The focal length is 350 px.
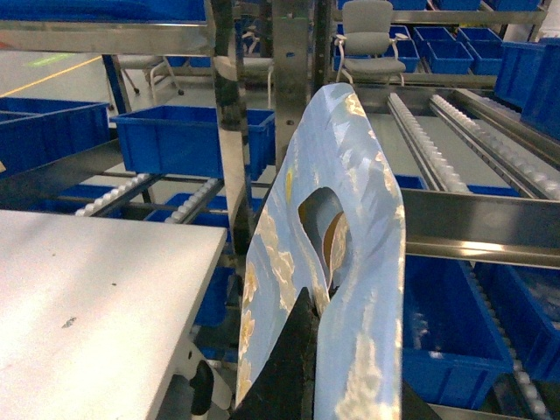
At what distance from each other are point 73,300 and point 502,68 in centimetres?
129.4

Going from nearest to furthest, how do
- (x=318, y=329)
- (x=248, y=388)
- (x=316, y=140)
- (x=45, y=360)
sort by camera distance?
(x=318, y=329) → (x=316, y=140) → (x=248, y=388) → (x=45, y=360)

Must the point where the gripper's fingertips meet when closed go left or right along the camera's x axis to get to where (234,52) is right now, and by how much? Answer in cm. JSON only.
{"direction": "left", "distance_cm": 7.9}

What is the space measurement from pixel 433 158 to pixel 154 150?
79.2 cm

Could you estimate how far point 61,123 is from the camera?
3.702ft

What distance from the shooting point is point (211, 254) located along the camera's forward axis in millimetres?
586

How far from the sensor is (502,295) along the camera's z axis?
0.94 metres

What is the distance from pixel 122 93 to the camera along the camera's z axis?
1281 millimetres

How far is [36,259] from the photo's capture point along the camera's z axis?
582mm

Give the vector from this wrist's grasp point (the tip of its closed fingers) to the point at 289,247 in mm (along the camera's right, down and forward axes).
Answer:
(-9, -13, 15)

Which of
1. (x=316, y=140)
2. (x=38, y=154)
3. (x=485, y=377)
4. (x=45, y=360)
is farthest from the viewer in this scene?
(x=38, y=154)

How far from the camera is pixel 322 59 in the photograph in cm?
104.7

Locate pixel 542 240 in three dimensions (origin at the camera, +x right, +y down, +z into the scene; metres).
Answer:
(0.359, 0.033, 0.496)

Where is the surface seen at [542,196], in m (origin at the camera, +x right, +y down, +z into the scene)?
(0.400, -0.032, 0.551)

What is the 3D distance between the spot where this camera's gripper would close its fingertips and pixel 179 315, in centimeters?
42.7

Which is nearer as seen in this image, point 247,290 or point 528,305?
point 247,290

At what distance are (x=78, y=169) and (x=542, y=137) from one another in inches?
49.07

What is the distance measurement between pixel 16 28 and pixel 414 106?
110.5 centimetres

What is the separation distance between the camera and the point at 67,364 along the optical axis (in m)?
0.42

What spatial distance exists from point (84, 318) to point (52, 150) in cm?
86.0

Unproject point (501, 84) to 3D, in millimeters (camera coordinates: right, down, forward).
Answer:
(671, -417, 1101)

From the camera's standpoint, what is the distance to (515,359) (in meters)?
0.86

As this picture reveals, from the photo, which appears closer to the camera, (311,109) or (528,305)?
(311,109)

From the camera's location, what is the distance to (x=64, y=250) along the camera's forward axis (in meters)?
0.60

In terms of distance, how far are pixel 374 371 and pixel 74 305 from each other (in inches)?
21.56

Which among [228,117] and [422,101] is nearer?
[228,117]

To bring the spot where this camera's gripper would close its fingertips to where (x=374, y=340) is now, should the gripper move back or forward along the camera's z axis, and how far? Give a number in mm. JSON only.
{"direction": "back", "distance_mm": 37}
